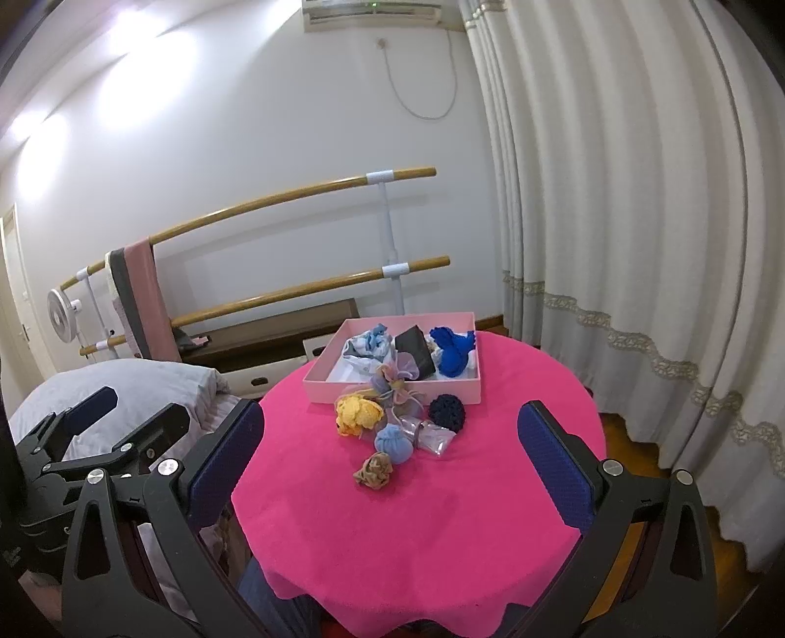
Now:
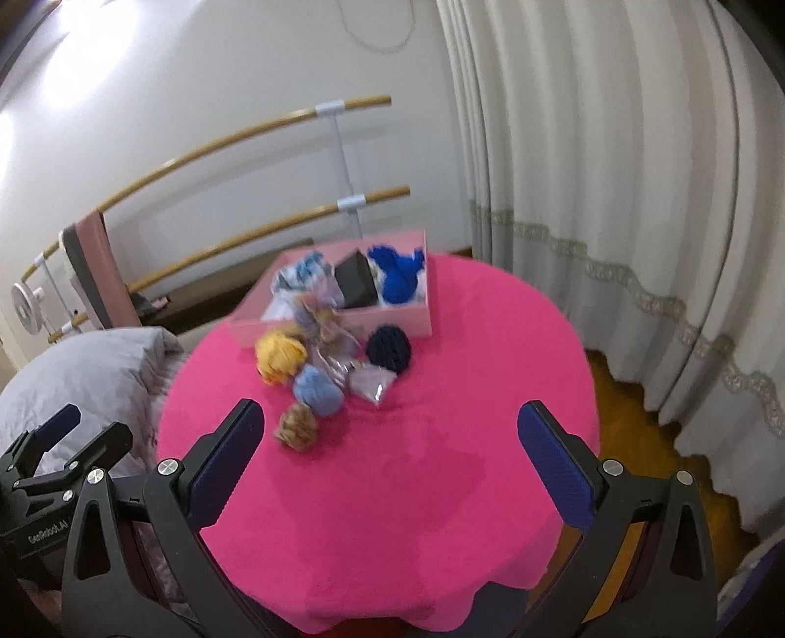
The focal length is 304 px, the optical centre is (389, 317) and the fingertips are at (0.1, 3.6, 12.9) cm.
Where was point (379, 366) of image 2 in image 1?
[441, 427]
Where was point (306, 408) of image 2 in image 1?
[387, 456]
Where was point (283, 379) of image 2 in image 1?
[358, 432]
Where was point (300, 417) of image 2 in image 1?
[382, 462]
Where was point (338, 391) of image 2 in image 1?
[410, 444]
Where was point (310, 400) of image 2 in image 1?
[390, 450]
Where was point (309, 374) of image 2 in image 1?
[392, 430]
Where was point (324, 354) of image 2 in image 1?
[396, 414]
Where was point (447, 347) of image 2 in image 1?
[493, 413]
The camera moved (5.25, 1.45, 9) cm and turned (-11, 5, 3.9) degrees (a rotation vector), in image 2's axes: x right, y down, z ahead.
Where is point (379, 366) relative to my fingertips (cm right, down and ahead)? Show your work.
Match in image 1: (441, 427)
Lens distortion: too large to triangulate
Depth ~ 31.6 cm
Right of the camera = (x - centre x) * depth / focal length = (379 - 389) * 31.6 / 304 = -1.0 cm
Down from the camera = (y - centre y) * depth / focal length = (366 - 317) * 31.6 / 304 = 5.1 cm
From the fingertips = (right, down, depth) - fingertips = (-1.0, 5.1, 31.6) - (0.1, 3.6, 12.9) = (-1.1, 1.5, 18.7) cm
Between the fingers? no
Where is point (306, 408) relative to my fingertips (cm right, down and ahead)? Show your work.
Match in image 1: (387, 456)
Lens distortion: too large to triangulate
Depth ~ 26.7 cm
Right of the camera ~ -7.8 cm
Down from the camera ~ 8.5 cm
From the fingertips = (right, down, depth) - fingertips = (-7.8, 8.5, 26.7) - (0.1, 3.6, 12.9) = (-7.9, 4.9, 13.8) cm
Between the fingers? no
